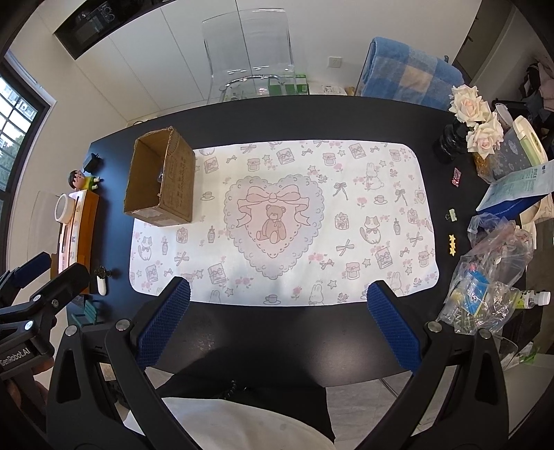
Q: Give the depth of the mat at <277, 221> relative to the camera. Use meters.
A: Looks like 0.465 m.
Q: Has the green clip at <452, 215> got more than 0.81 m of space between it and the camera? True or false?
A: false
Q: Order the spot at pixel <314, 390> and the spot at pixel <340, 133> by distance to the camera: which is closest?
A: Should be the spot at pixel <314, 390>.
